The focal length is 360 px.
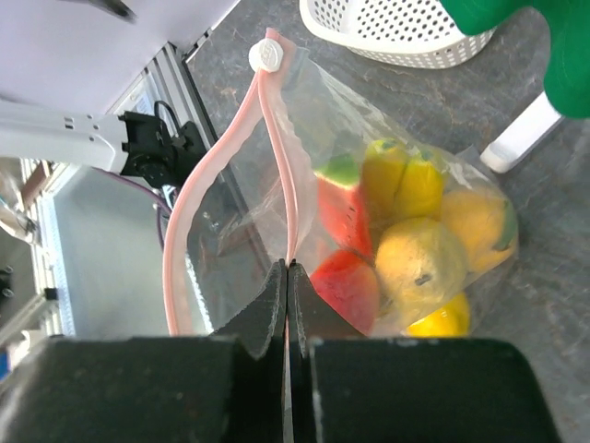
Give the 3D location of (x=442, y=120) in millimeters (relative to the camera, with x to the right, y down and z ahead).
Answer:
(172, -117, 412)

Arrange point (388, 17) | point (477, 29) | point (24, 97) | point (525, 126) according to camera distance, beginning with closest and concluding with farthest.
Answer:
1. point (477, 29)
2. point (525, 126)
3. point (388, 17)
4. point (24, 97)

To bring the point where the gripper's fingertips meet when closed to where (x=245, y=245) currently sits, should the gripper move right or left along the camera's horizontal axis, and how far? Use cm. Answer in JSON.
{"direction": "left", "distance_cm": 7.1}

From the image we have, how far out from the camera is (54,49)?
0.64 m

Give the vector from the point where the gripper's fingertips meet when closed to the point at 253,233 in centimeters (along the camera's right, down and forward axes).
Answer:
(-5.8, -0.3, 40.1)

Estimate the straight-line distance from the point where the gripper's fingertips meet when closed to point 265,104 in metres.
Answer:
0.08

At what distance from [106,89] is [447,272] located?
775mm

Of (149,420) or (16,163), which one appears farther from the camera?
(16,163)

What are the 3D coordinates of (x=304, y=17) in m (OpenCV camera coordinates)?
(0.014, -0.246, 0.431)

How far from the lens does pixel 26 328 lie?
80.6cm

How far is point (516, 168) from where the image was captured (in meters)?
0.37

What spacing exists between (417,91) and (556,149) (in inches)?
6.37

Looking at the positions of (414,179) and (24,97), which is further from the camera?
(24,97)

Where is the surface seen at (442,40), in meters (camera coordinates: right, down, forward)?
(0.141, -0.172, 0.337)

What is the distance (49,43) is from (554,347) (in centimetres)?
85.3

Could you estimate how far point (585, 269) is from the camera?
324mm

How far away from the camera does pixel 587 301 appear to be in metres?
0.32

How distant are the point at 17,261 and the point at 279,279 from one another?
108.6 centimetres

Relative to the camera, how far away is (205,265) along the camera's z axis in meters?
0.58

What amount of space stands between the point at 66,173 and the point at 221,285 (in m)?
0.56

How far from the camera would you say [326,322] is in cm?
8.7

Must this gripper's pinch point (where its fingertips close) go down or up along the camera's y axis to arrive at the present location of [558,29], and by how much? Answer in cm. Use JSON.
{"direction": "up", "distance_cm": 10.5}

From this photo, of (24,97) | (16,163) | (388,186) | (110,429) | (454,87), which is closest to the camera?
(110,429)

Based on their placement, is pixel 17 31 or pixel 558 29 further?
pixel 17 31

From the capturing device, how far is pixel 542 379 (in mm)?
327

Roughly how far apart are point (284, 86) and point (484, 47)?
333mm

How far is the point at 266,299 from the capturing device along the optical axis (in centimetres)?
10.4
